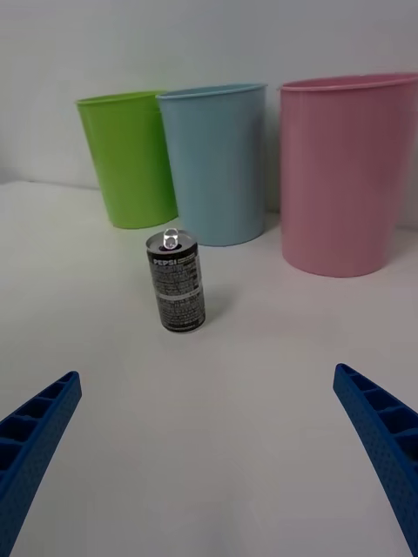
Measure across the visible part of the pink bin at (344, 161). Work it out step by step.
Actual size ≈ 26.8 cm
Edges: (349, 77), (350, 276)
Size in the image = √((350 − 349)² + (276 − 77)²) = 199 px
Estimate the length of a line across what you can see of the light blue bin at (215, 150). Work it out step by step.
Actual size ≈ 13.8 cm
Edges: (172, 170), (263, 161)
Size in the image = √((263 − 172)² + (170 − 161)²) = 91 px
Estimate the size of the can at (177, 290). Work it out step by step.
Actual size ≈ 11.2 cm
Edges: (169, 229), (183, 331)
Size in the image = √((183 − 169)² + (331 − 229)²) = 103 px
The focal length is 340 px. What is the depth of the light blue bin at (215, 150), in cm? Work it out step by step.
Depth = focal length × actual size / size in the image = 340 × 13.8 / 91 = 51.6 cm
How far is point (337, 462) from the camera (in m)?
0.243
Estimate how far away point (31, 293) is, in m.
0.485
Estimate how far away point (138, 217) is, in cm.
64.0
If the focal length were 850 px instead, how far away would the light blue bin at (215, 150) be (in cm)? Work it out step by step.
Depth = focal length × actual size / size in the image = 850 × 13.8 / 91 = 128.9 cm
